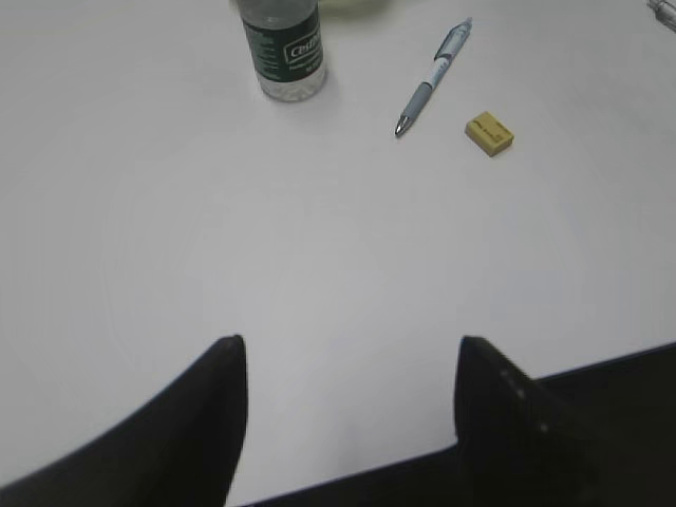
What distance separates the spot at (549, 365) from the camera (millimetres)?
About 324 mm from the camera.
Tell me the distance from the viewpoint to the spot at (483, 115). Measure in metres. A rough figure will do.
0.41 m, roughly.
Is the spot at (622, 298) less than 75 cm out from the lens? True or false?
true
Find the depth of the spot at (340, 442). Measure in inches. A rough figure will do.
Maybe 12 in.
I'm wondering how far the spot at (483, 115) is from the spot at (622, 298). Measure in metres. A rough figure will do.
Around 0.17 m, point to point.
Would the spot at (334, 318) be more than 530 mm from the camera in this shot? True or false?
false
